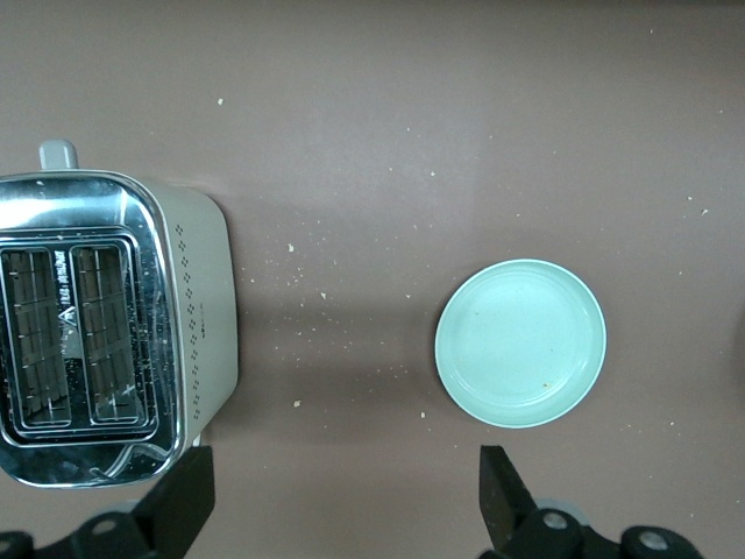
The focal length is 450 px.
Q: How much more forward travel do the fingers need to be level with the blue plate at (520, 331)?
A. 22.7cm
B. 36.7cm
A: B
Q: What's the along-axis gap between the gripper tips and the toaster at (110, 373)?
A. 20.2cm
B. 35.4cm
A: A
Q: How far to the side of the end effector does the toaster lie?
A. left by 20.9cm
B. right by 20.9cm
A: A
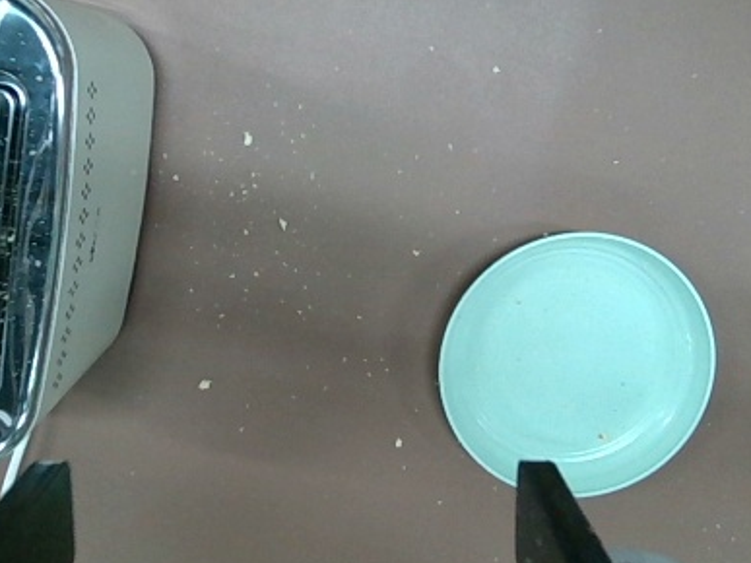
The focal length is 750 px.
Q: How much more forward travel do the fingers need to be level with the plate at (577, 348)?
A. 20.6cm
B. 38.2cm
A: B
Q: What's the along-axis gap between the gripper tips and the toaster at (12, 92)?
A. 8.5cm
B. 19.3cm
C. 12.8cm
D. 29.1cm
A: B
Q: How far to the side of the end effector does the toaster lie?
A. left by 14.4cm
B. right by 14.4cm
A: A
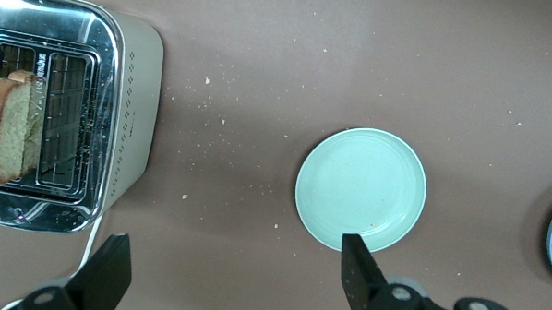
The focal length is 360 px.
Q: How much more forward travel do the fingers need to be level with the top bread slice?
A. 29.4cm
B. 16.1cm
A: B
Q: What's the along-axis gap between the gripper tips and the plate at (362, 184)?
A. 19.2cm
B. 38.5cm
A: B
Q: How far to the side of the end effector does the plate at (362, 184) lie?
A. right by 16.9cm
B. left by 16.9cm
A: A
